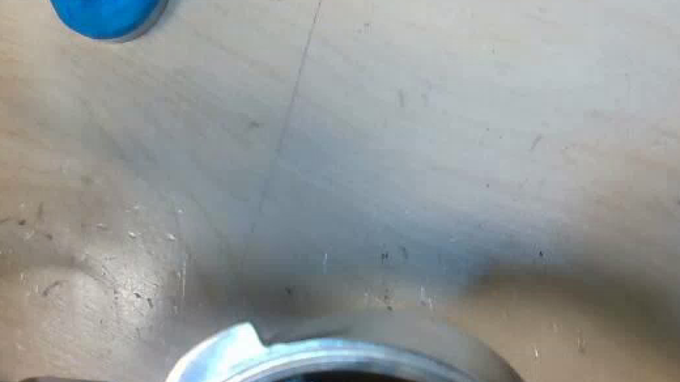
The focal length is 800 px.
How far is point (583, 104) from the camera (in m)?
0.277
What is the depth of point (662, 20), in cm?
26.8
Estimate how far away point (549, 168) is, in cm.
28.1
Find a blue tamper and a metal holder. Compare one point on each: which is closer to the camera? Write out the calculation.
Blue tamper: at (107, 5), depth ≈ 30.3 cm
Metal holder: at (345, 361), depth ≈ 9.7 cm
Compare the depths: 9.7 < 30.3
Closer to the camera: metal holder
